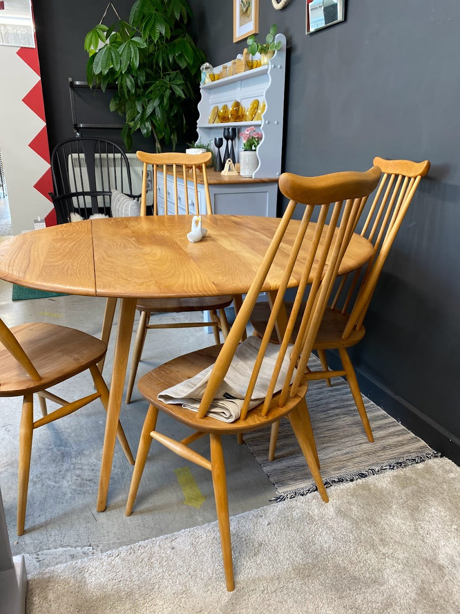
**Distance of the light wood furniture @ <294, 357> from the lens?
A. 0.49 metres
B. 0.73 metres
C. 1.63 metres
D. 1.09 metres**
C.

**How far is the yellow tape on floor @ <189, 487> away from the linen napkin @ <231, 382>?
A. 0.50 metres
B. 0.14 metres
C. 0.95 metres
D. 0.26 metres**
A.

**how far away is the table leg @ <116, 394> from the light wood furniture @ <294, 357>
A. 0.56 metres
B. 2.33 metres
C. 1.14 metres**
A.

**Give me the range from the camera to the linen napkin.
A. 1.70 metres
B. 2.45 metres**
A.

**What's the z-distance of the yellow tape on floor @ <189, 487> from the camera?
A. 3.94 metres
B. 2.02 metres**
B.

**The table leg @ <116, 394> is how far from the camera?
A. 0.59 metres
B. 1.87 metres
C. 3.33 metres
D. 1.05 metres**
B.

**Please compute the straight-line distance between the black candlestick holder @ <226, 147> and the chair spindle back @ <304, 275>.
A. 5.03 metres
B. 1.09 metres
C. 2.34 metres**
C.

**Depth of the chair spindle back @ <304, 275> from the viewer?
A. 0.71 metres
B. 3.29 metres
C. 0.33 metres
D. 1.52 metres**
D.

